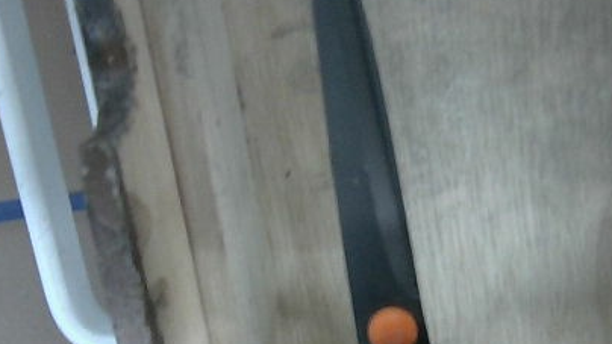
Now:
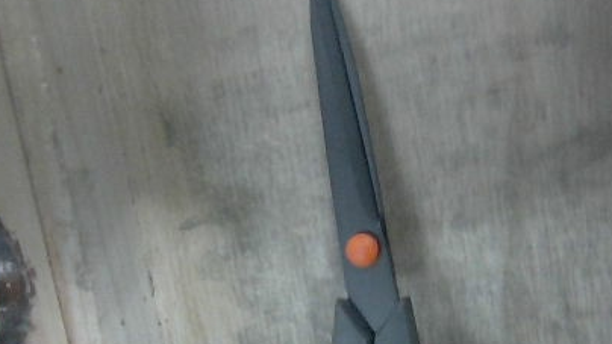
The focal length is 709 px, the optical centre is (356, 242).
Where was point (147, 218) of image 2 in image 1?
[237, 25]
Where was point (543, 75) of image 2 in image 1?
out of view
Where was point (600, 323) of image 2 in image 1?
out of view
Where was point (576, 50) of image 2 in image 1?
out of view
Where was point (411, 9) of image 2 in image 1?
out of view
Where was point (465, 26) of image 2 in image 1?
out of view
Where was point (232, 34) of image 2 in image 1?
out of view
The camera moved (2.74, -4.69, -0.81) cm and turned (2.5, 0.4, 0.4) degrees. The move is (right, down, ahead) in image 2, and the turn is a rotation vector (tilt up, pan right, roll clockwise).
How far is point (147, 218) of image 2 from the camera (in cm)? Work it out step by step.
In image 1: (237, 25)
Lens distortion: small
Without the rotation = (237, 25) rotated by (-2.5, -0.4, -0.4) degrees = (232, 59)
Parallax in y = 59 - 218 = -159 px
Pixels from centre = 59 - 242 = -183 px
Depth = (focal length * move down - pixels from centre * move ahead) / parallax = (709 * (-4.69) - (-183) * (-0.81)) / (-159) = (-3325.21 - 148.23) / (-159) = -3473.44 / (-159) = 21.8 cm
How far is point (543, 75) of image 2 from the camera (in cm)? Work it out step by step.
In image 1: out of view, so can't triangulate
Depth by eye: about 20.6 cm
